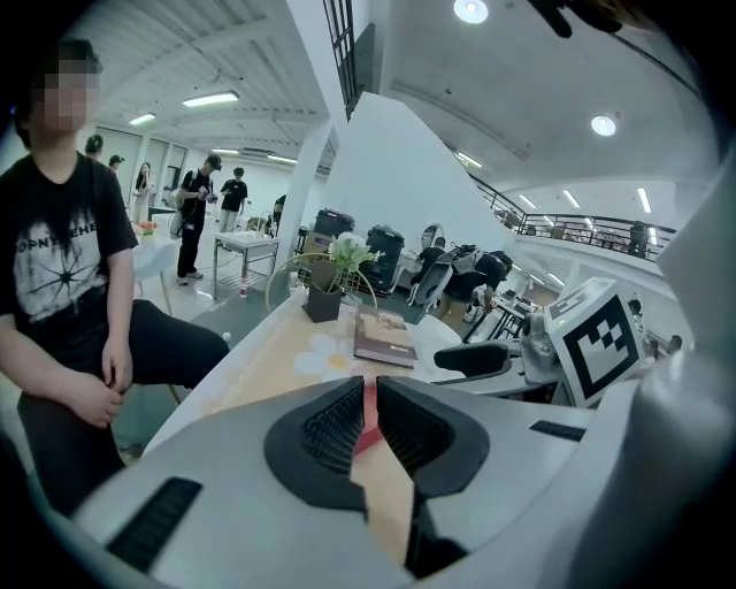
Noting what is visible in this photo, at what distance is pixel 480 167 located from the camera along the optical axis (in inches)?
147.12

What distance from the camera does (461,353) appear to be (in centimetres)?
19.3

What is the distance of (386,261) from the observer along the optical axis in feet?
8.81

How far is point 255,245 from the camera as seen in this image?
1640 mm

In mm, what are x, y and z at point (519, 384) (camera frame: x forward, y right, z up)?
(92, 107, -65)

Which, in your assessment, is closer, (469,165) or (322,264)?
(322,264)

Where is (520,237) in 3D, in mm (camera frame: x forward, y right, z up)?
(4092, 4546, 1673)

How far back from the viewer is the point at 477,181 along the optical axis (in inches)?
154.20

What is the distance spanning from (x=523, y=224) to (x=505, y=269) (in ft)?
15.64

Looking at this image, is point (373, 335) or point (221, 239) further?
point (221, 239)

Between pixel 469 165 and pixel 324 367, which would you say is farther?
pixel 469 165

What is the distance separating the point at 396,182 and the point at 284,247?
7.363 ft

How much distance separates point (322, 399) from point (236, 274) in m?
2.87

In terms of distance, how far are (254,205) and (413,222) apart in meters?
4.17

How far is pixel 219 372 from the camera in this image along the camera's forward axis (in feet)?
0.75

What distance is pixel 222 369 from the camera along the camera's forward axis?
237mm

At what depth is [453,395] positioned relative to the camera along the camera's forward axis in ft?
0.24

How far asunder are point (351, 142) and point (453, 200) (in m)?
2.25

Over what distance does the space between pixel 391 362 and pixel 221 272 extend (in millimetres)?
2827

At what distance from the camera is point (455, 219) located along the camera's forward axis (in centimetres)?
317.3

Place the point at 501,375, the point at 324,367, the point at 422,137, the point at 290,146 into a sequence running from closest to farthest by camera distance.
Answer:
the point at 501,375 → the point at 324,367 → the point at 422,137 → the point at 290,146

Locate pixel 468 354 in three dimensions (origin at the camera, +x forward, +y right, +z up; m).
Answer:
(0.187, 0.121, -0.075)

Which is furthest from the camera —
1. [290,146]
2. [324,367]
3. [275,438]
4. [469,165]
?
[469,165]
